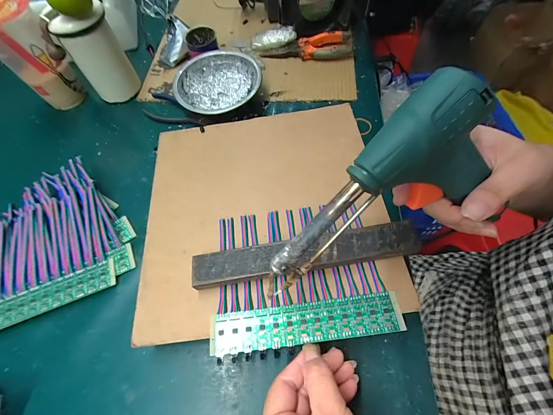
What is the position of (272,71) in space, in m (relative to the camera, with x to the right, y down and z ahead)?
(-0.007, -0.224, 0.448)

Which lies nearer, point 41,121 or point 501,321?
point 501,321

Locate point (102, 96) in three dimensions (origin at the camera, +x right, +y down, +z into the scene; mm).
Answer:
(-277, -176, 432)

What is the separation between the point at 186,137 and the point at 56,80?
23.2 cm

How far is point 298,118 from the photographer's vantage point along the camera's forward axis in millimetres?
352

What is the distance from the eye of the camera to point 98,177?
37.3 cm

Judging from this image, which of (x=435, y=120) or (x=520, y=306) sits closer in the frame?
(x=435, y=120)

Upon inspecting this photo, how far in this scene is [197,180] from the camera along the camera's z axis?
325 mm

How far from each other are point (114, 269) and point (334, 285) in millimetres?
239

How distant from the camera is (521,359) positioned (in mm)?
208

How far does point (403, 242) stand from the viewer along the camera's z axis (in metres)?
0.249

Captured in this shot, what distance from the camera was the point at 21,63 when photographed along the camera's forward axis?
36.6 cm

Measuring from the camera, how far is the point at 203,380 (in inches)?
9.92

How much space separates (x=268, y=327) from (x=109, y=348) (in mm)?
167

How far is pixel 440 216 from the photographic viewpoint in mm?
219

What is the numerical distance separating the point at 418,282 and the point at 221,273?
0.286 meters

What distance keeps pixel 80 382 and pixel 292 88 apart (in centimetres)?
44.4

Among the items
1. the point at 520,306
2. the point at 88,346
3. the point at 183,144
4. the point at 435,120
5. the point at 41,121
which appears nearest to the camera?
the point at 435,120

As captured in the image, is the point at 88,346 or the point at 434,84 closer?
the point at 434,84

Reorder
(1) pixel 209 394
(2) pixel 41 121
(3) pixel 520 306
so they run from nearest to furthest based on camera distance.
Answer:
(3) pixel 520 306 → (1) pixel 209 394 → (2) pixel 41 121

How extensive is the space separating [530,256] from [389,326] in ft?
0.421

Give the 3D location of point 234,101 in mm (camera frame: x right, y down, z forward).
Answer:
(-64, -162, 414)

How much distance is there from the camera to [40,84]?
0.394 m
